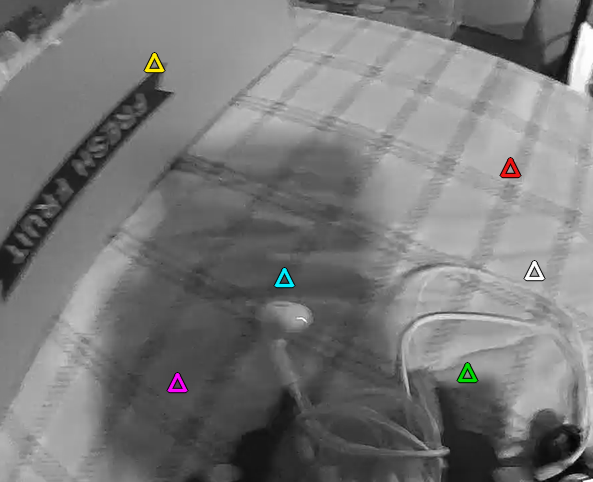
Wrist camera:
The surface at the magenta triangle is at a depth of 13.1cm.
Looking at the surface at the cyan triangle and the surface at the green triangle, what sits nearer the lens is the surface at the green triangle.
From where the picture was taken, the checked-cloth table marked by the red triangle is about 16.1cm away.
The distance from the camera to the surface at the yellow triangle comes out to 13.7cm.
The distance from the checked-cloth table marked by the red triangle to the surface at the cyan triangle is 10.8cm.
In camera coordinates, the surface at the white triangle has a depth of 13.5cm.
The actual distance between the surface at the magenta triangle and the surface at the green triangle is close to 9.7cm.
